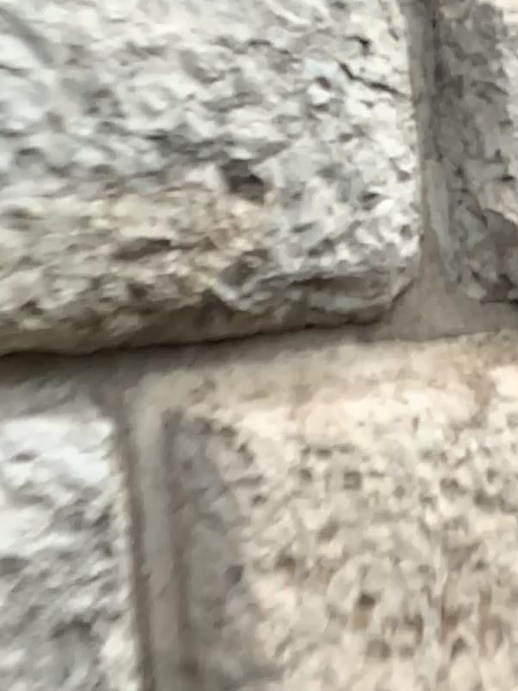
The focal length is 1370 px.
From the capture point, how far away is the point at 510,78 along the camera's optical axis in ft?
4.79

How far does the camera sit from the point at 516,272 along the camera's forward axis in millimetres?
1494

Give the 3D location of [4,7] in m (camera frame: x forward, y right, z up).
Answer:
(1.18, -0.21, 0.29)

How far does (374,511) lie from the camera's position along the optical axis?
4.26ft

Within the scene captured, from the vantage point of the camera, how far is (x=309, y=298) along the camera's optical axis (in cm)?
135

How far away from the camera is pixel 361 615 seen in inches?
51.1

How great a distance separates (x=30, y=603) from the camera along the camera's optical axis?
1.12m

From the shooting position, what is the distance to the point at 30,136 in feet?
3.86

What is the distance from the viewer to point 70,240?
3.90 feet

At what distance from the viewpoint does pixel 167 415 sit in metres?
1.27

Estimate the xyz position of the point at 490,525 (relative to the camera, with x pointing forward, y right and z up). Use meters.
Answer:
(1.36, 0.23, -0.18)
